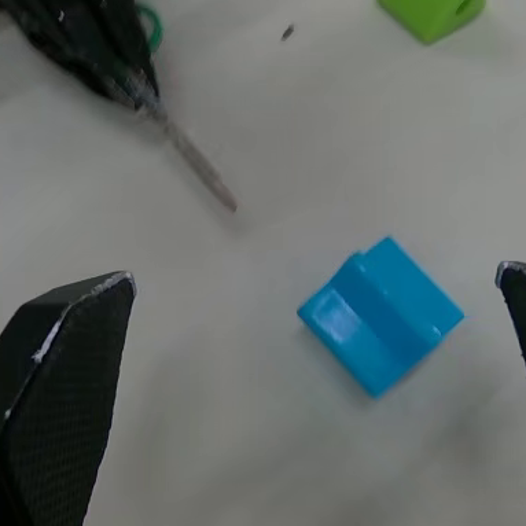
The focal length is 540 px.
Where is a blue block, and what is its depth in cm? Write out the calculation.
Pixel: (381, 315)
Endpoints: (339, 269), (420, 358)
Span in pixels = √((420 - 339)² + (358 - 269)²) = 120 px
Physical span ≈ 2.9 cm
Distance = focal length × physical span / span in pixels = 540 × 2.9 / 120 = 13.1 cm
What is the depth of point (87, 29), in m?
0.15
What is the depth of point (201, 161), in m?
0.17
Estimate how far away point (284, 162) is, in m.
0.17
